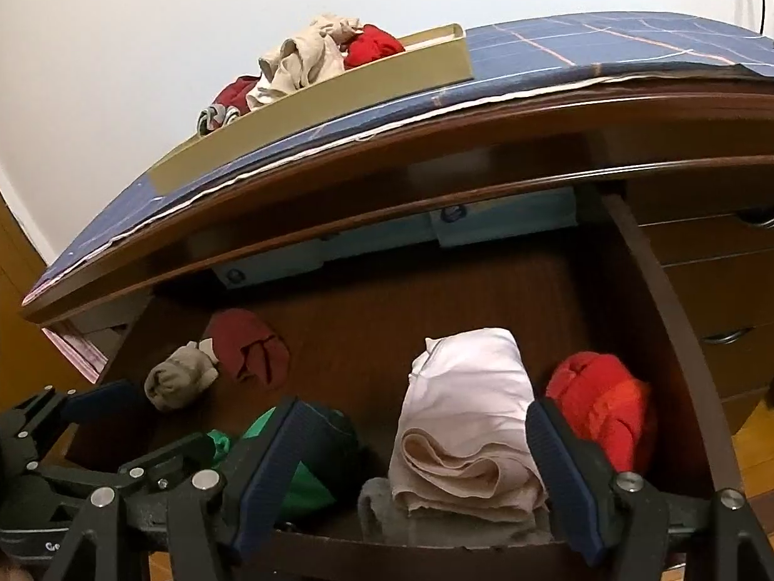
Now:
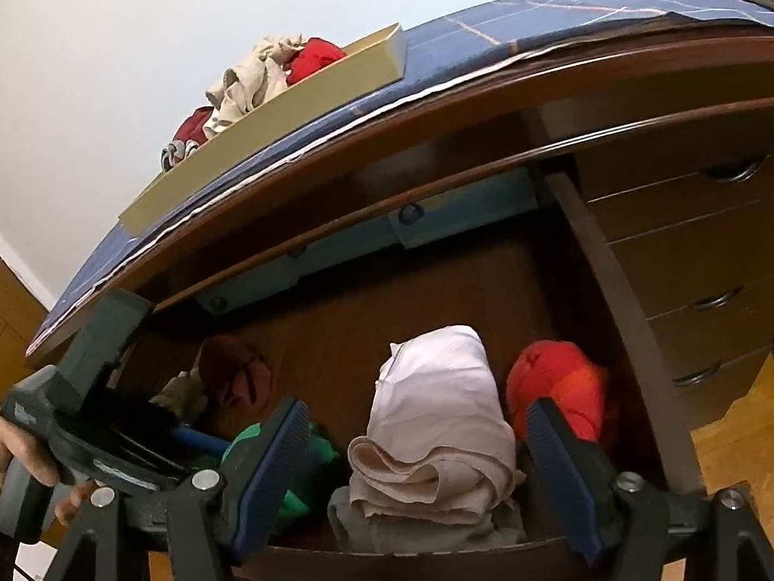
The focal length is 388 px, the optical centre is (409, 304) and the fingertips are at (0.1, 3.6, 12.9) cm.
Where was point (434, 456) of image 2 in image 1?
[486, 453]
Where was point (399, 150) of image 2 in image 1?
[472, 148]
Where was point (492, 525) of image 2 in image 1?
[535, 524]
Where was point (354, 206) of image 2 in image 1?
[410, 197]
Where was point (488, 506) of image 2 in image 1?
[534, 505]
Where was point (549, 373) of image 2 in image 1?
[597, 382]
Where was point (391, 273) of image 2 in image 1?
[422, 269]
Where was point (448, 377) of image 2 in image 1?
[487, 377]
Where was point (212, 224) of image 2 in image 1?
[260, 192]
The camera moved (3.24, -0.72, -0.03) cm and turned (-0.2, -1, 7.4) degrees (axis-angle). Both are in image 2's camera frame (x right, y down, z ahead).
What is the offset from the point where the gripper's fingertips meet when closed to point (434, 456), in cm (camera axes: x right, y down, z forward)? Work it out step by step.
In image 1: (486, 453)
Lens distortion: small
With the camera's turn undone = (486, 453) rotated by (0.2, 1, -7.4) degrees = (511, 440)
Shift in x = 511 - 434 = 77 px
Pixels from centre = 511 - 409 = 102 px
Depth = (focal length * move right - pixels from centre * move ahead) / shift = (388 * 3.24 - 102 * (-0.03)) / 77 = (1257.12 - (-3.06)) / 77 = 1260.18 / 77 = 16.4 cm
Right of the camera: about 1.1 cm
Down from the camera: about 6.8 cm
From the fingertips = (right, down, depth) - fingertips = (1.1, 6.8, 16.4) - (0.1, 3.6, 12.9) = (1.0, 3.2, 3.5) cm
Between the fingers? no
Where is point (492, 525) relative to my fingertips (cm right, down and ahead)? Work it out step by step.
In image 1: (535, 524)
Lens distortion: too large to triangulate
Estimated depth: about 15.9 cm
Right of the camera: about 3.9 cm
Down from the camera: about 10.5 cm
From the fingertips = (right, down, depth) - fingertips = (3.9, 10.5, 15.9) - (0.1, 3.6, 12.9) = (3.8, 6.9, 3.0) cm
Between the fingers? no
